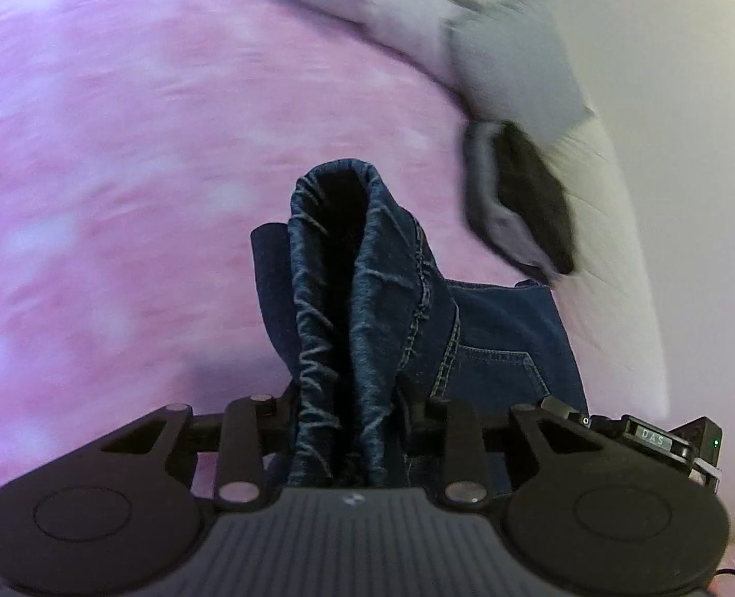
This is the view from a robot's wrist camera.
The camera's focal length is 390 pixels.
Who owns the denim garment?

I can't tell who owns it from the photo.

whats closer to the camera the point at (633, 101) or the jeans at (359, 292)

the jeans at (359, 292)

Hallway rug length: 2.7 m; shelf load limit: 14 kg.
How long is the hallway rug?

The hallway rug is 2.7 m long.

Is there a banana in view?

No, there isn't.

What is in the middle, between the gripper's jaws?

It is a dark blue denim garment.

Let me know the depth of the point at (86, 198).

0.233 meters

